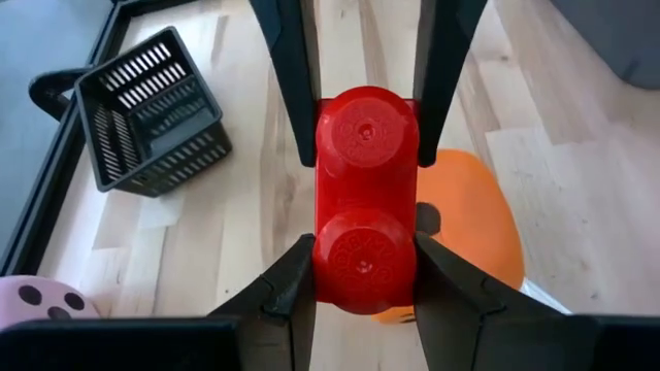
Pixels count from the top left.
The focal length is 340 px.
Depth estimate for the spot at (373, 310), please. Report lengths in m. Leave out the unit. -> 0.085
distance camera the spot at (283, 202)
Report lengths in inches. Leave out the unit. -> 10.9
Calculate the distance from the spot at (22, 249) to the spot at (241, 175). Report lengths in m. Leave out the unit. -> 0.207
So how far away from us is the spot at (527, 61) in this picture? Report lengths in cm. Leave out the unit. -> 28.5
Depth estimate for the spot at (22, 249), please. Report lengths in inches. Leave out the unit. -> 11.6
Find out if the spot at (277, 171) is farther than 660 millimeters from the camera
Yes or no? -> no
